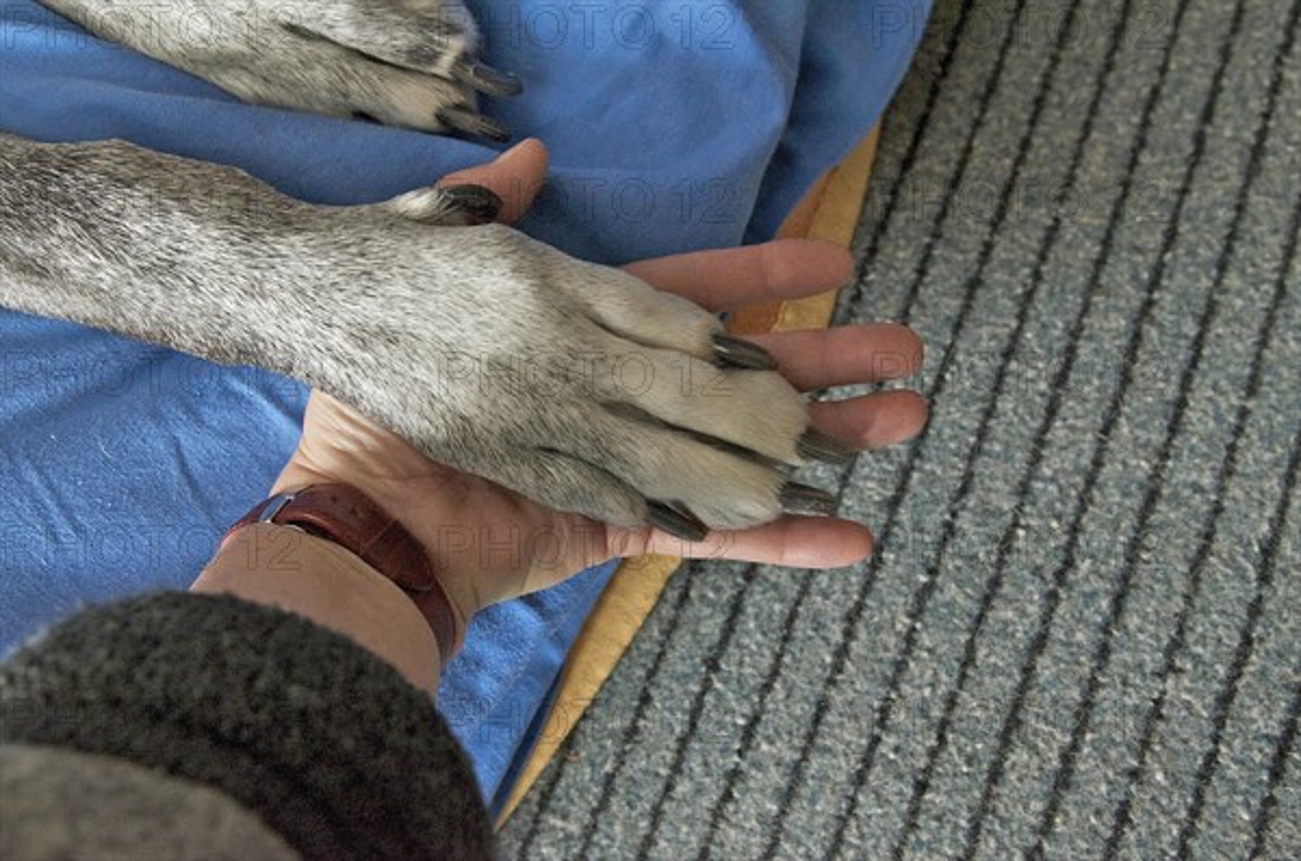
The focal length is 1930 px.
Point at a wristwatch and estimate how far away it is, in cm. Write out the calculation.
Position in the image: (369, 545)
Edge pixels: (280, 493), (462, 625)
Span in pixels = √((462 - 280)² + (625 - 493)²) = 225 px
True span ≈ 6.2 cm
Distance = focal length × true span / span in pixels = 1930 × 6.2 / 225 = 53.2 cm
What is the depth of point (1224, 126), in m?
0.738
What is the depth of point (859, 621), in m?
0.705
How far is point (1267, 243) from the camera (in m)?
0.721
